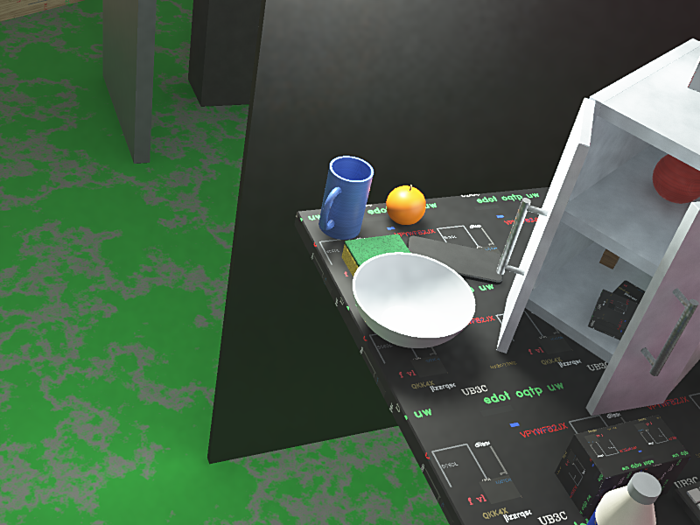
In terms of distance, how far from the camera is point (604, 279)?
1.40 meters

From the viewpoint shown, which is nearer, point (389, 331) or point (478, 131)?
point (389, 331)

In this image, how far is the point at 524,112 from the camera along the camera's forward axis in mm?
1774

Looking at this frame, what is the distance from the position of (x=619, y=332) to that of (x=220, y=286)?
1.54 metres

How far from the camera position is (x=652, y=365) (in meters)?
1.11

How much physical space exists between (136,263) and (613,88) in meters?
1.77

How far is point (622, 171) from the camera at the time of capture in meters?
1.33

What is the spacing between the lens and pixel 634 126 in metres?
1.11

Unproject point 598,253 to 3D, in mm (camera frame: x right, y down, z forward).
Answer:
(392, -15, 1445)

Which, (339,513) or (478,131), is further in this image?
(339,513)

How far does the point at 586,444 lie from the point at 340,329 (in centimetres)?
99.6

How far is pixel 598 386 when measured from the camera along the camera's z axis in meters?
1.17

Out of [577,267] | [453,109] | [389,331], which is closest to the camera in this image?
[389,331]

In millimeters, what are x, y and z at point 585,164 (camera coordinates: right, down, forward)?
(312, -130, 1208)

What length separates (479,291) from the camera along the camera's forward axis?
134.9 centimetres

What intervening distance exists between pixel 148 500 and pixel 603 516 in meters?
1.35

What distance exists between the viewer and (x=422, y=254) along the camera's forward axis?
54.33 inches

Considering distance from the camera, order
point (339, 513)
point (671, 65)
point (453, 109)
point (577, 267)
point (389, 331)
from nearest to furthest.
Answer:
point (389, 331)
point (671, 65)
point (577, 267)
point (453, 109)
point (339, 513)

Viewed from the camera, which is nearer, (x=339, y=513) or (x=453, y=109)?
(x=453, y=109)

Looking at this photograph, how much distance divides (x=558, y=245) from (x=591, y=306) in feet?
0.35

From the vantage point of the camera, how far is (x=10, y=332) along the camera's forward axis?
2356mm

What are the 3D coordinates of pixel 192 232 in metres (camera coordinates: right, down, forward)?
(-0.482, -0.092, 2.787)

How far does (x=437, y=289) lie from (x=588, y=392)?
0.816 feet
